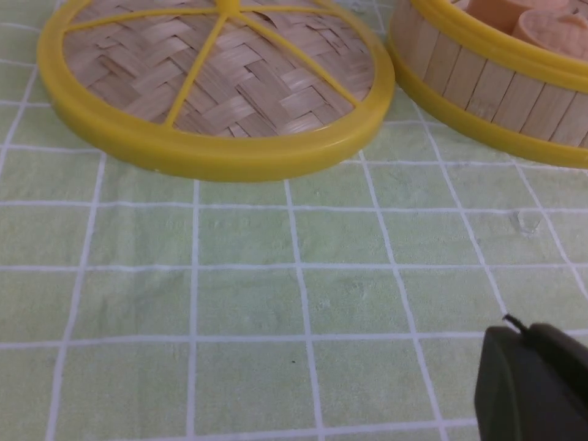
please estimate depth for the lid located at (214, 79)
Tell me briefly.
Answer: Looks like 311 mm.
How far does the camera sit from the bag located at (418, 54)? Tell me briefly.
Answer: This photo doesn't show any bag.
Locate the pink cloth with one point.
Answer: I don't see any pink cloth in this image.
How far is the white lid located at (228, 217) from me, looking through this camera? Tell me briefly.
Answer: I can't find the white lid in this picture.
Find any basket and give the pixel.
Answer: (527, 91)
